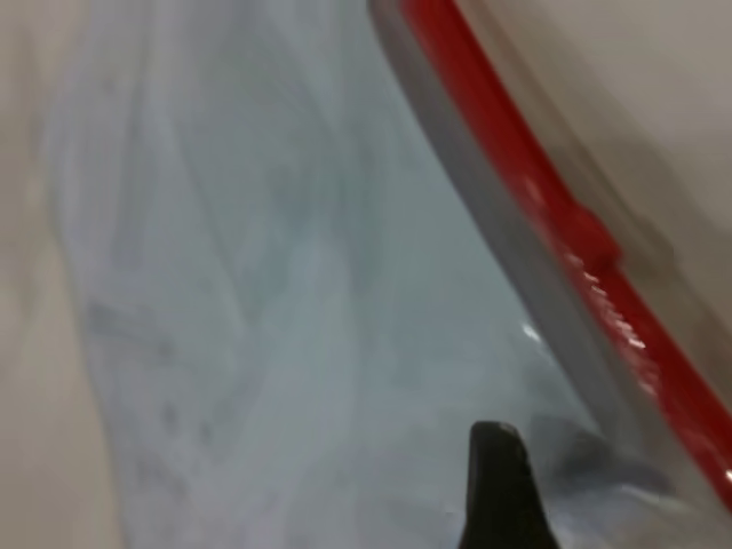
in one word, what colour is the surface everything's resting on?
beige

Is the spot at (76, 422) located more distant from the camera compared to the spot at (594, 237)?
Yes.

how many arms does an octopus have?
eight arms

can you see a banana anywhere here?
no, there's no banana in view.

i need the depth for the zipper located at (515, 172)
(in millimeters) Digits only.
154

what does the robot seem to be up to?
handling a zip bag, maybe opening or closing it

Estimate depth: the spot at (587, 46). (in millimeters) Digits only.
156

